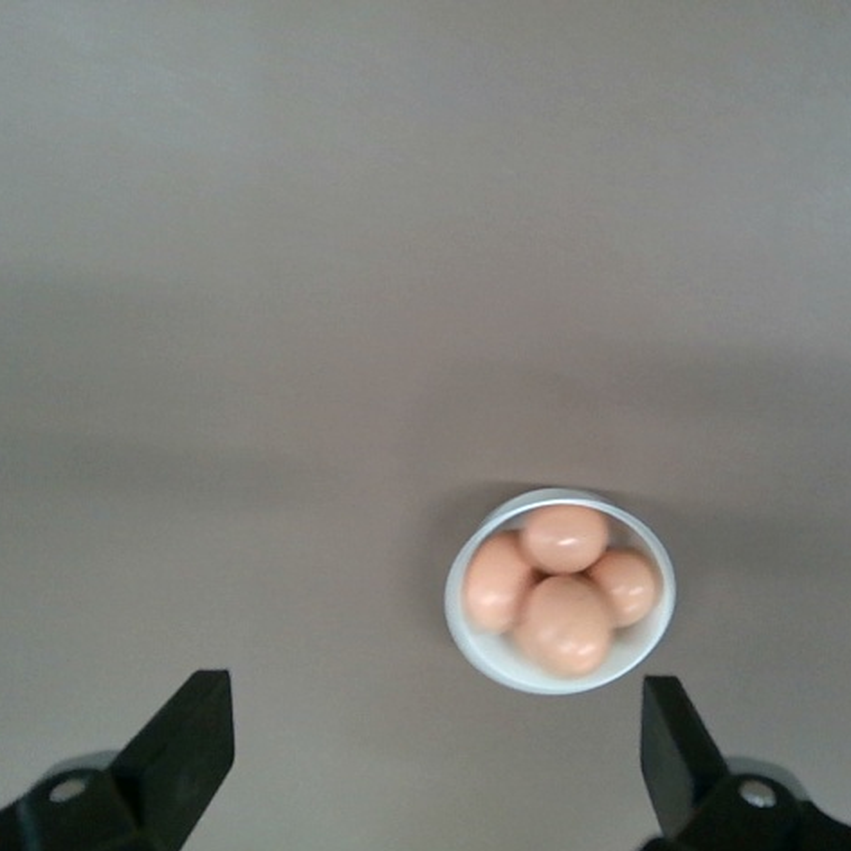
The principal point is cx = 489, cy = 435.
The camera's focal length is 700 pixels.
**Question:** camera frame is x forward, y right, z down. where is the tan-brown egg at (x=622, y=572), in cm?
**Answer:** (37.3, 7.1, 7.3)

